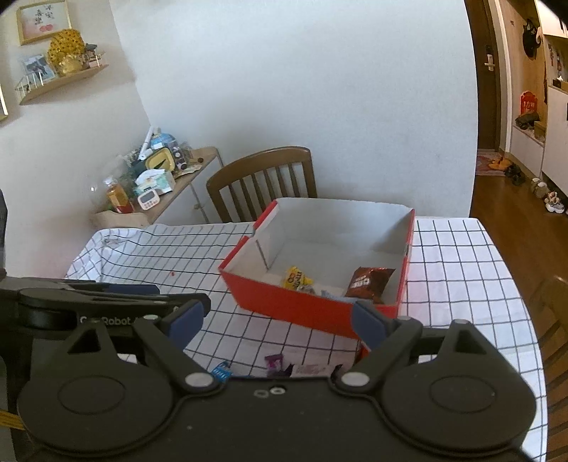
Q1. Give me the range from the camera to the spot at pixel column 67, row 157. Answer in a sentence.
A1. In this image, the depth of the spot at pixel column 67, row 157 is roughly 74.7 cm.

Q2. Which is closer to where the photo was taken from, the spot at pixel column 321, row 337 or the spot at pixel column 191, row 57? Answer in a sentence.
A2. Looking at the spot at pixel column 321, row 337 and the spot at pixel column 191, row 57, what sits nearer the lens is the spot at pixel column 321, row 337.

Q3. Is the spot at pixel column 356, row 161 nearer the camera than the spot at pixel column 272, row 396, or is it the reverse? Answer in a sentence.
A3. The spot at pixel column 356, row 161 and the spot at pixel column 272, row 396 differ in depth, and the closer of them is the spot at pixel column 272, row 396.

Q4. Estimate how far from the lens the spot at pixel column 176, row 458 is. Answer in a sentence.
A4. The scene depth at the spot at pixel column 176, row 458 is 3.2 cm.

Q5. Based on this photo, what's the distance between the spot at pixel column 272, row 396 and the spot at pixel column 191, row 57? Answer in a sentence.
A5. The spot at pixel column 191, row 57 lies at a distance from the spot at pixel column 272, row 396 of about 131.9 cm.

